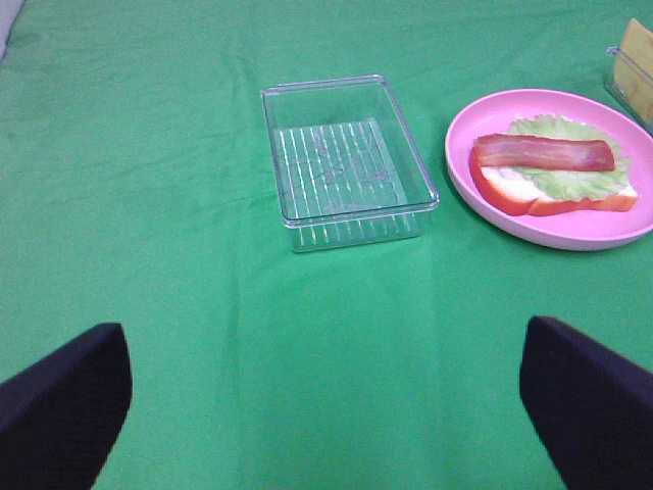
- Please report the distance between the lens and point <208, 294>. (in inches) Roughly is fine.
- 16 in or so.
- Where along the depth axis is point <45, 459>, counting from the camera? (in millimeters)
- It's about 87 mm away.
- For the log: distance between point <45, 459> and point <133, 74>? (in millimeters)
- approx 607 mm
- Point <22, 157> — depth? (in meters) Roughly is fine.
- Close to 0.52 m.
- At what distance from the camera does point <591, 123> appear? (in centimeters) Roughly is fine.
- Point <591, 123> sits about 54 cm away.
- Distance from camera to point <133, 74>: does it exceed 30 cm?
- Yes.
